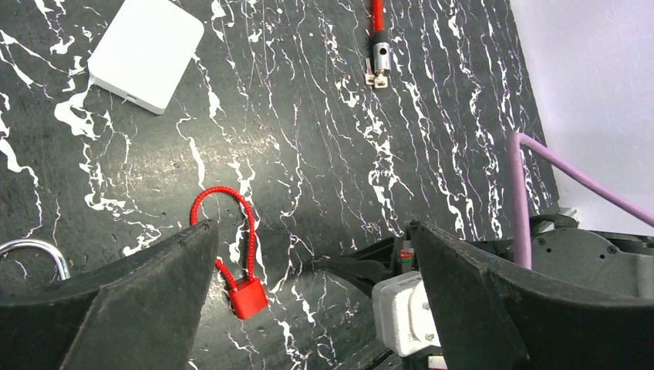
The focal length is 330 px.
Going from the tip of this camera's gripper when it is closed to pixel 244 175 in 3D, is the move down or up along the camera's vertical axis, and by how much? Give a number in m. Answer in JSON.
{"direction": "up", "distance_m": 0.032}

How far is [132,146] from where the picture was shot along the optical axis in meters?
0.315

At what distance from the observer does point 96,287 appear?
7.5cm

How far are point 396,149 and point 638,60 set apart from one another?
0.535 metres

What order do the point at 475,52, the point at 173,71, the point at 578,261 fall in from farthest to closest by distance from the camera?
the point at 475,52 → the point at 173,71 → the point at 578,261

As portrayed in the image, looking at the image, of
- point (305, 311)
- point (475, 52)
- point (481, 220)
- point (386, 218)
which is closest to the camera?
point (305, 311)

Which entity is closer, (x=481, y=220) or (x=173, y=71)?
(x=173, y=71)

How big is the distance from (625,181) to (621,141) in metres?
0.087

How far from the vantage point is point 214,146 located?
1.171 feet

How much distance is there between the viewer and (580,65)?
2.271ft

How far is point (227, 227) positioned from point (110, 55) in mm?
192

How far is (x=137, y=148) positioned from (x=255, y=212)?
13.4 centimetres

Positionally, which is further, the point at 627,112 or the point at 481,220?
the point at 627,112

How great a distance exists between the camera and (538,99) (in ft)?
2.484

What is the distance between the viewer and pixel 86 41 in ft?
0.993

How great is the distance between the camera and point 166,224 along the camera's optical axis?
32.5 cm

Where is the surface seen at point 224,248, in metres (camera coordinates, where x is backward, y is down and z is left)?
(-0.353, 0.064, 0.102)

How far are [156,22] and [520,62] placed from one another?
738 millimetres

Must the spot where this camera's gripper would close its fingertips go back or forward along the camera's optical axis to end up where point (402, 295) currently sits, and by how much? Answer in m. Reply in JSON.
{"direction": "forward", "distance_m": 0.053}

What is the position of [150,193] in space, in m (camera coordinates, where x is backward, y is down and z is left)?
(-0.320, 0.005, 0.165)

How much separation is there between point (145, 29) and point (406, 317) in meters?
0.332

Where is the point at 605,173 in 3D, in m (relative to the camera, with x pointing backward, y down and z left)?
(-0.719, -0.031, -0.622)

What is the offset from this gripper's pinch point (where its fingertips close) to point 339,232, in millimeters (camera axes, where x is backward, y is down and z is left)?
(-283, 39, -27)

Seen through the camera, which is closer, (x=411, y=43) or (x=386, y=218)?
(x=386, y=218)

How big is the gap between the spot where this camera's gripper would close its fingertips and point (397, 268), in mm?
133

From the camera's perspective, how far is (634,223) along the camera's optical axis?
0.712m

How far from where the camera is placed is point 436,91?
1.852 ft
